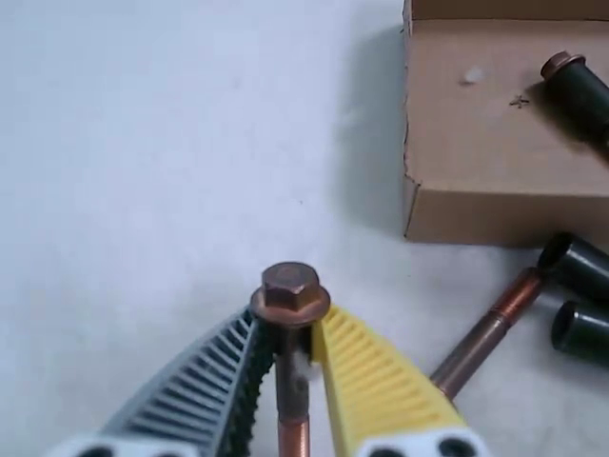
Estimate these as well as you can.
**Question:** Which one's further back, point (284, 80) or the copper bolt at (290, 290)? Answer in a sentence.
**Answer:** When point (284, 80) and the copper bolt at (290, 290) are compared by camera distance, the farther is point (284, 80).

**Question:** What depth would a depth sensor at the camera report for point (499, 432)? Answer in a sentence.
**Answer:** In this image, the depth of point (499, 432) is roughly 15.5 cm.

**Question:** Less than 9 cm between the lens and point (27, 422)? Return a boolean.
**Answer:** False

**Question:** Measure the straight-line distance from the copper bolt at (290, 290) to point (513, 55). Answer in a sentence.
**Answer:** Between the copper bolt at (290, 290) and point (513, 55), the distance is 24.1 cm.

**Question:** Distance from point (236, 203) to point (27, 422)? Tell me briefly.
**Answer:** The 3D distance between point (27, 422) and point (236, 203) comes to 13.3 cm.

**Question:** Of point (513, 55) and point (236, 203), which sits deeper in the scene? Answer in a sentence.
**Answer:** Of point (513, 55) and point (236, 203), the one sitting further away is point (513, 55).

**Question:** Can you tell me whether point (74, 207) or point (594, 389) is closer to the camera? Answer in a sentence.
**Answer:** Of point (74, 207) and point (594, 389), the camera is closer to point (594, 389).

